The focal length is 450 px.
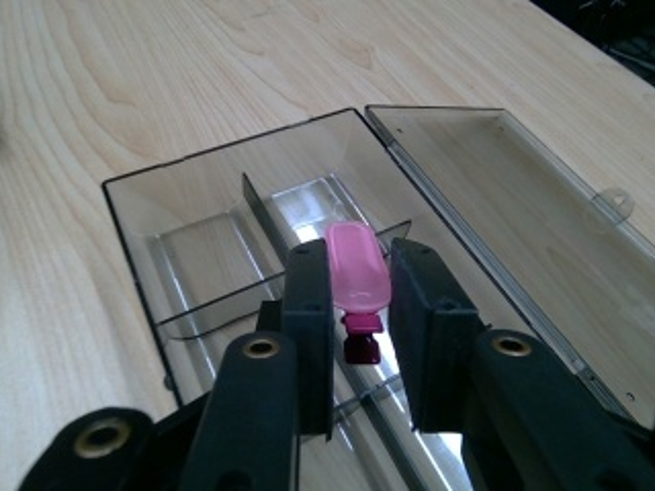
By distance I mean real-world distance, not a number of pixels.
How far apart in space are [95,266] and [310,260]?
15.9 cm

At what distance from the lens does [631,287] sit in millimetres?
232

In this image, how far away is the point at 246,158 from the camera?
8.31 inches

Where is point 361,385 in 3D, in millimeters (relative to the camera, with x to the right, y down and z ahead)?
(14, 59, 187)

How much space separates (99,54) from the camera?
0.300 meters

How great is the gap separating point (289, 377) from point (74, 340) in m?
0.166

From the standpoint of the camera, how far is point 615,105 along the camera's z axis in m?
0.322

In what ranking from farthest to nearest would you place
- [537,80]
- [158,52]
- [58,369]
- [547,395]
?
[537,80], [158,52], [58,369], [547,395]

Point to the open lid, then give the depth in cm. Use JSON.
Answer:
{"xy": [553, 266], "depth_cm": 23.5}

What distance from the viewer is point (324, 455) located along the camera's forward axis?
173mm

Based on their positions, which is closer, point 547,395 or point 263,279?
point 547,395

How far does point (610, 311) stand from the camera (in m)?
0.222

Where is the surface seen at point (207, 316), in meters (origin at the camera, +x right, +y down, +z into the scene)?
(-0.052, 0.031, 0.193)

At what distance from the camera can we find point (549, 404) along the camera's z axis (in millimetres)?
58

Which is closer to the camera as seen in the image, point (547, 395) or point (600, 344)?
point (547, 395)

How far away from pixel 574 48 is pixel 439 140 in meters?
0.179

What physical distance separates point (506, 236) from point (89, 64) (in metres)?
0.286

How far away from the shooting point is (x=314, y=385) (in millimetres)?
76
